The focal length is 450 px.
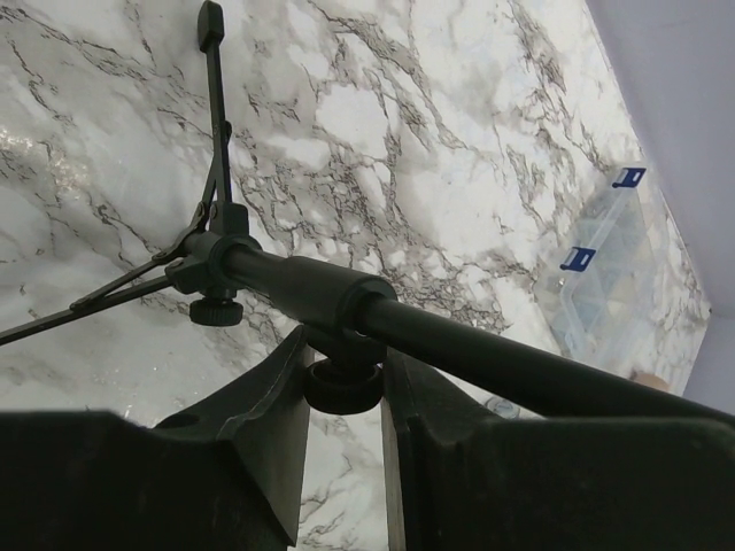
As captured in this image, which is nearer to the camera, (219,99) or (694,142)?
(219,99)

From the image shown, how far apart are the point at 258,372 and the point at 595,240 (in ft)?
1.34

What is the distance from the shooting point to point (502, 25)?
1.147ft

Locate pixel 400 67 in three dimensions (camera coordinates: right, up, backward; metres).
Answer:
(0.020, 0.142, -0.296)

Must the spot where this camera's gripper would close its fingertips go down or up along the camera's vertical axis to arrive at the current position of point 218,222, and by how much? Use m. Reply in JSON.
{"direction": "up", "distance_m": 0.043}

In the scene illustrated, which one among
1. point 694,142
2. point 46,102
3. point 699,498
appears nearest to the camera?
point 699,498

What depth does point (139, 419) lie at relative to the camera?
0.23 m

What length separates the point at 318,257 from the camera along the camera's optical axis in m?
0.28

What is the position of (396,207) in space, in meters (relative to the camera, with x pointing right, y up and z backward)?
(0.018, 0.052, -0.315)

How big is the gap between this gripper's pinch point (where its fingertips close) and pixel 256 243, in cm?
6.0

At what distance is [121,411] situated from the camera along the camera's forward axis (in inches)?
8.90

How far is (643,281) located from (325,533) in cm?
52.9

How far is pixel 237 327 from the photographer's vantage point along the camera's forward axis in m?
0.26

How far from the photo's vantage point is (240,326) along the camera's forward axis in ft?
0.85

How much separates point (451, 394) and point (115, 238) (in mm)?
189

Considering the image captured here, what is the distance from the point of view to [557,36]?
1.300 ft

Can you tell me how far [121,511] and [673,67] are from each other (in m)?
0.56

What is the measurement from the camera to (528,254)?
0.42 m

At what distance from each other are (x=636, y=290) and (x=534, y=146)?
31.8 centimetres

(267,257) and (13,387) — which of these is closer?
(267,257)

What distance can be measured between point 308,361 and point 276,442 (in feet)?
0.14

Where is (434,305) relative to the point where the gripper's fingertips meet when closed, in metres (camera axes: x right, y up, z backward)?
(0.057, -0.001, -0.207)

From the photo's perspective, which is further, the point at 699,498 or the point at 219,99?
the point at 219,99

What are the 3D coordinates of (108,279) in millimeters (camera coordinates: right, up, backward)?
(-125, 1, -212)

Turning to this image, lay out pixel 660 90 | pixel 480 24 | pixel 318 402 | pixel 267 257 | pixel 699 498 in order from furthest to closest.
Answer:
pixel 660 90 → pixel 480 24 → pixel 267 257 → pixel 318 402 → pixel 699 498

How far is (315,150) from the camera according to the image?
0.27 m

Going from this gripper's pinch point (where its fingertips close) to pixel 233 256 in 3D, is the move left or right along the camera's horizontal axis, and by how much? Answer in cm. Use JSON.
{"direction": "left", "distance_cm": 4.5}
